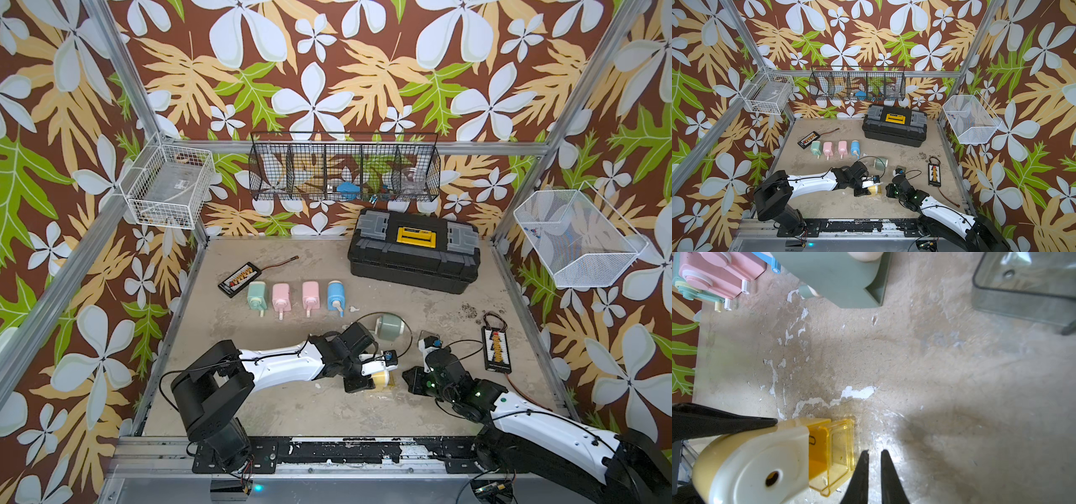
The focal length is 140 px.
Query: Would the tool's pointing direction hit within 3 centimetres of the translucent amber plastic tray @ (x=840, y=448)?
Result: nope
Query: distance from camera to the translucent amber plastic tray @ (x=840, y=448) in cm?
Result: 13.7 centimetres
